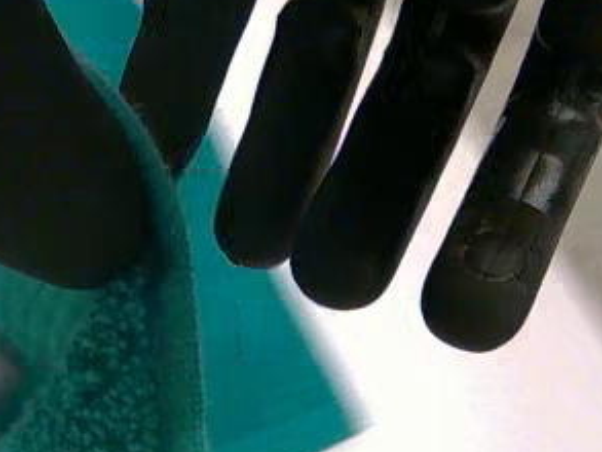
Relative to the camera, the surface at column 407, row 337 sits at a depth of forty-eight centimetres.
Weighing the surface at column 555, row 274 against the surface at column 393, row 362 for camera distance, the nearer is the surface at column 393, row 362.
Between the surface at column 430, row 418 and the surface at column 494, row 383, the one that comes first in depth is the surface at column 430, row 418.
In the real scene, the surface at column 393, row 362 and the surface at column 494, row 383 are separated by ten centimetres, point to point.
